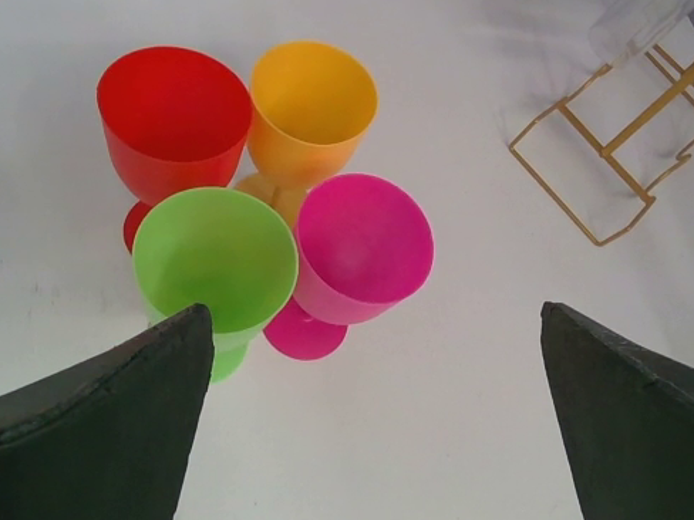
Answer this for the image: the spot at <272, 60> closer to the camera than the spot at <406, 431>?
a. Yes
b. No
a.
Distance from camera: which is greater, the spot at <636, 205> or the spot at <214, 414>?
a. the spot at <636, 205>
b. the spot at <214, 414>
a.
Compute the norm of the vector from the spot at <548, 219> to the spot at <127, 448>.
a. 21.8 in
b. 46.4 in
a.
